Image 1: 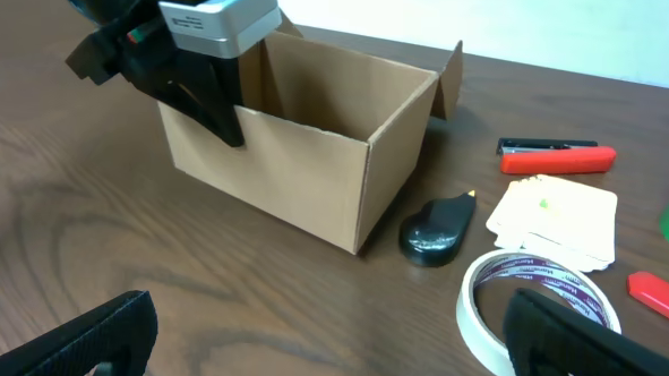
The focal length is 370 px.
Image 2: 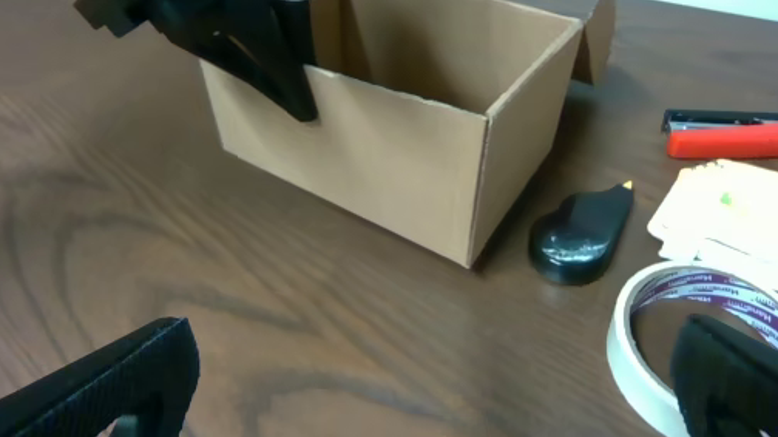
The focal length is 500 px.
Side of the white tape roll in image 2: right.
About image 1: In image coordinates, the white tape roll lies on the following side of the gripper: right.
